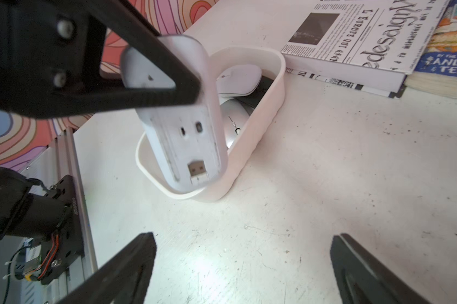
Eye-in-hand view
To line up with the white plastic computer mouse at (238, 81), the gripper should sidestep left.
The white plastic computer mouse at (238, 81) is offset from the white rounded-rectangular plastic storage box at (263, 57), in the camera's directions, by 44 mm to the left, 41 mm down and 7 mm back.
